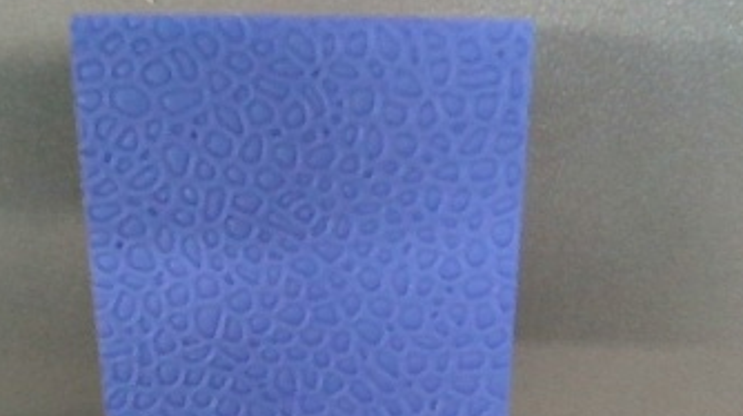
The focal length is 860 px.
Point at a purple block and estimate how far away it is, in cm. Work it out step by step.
Location: (303, 181)
Edges: (86, 225), (520, 232)
Apparent size = √((520 - 86)² + (232 - 225)²) = 434 px
Real size ≈ 6.1 cm
Distance from the camera = focal length · real size / apparent size = 860 · 6.1 / 434 = 12.1 cm
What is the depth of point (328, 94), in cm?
11.5
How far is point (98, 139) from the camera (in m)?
0.119
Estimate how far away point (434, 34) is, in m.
0.110
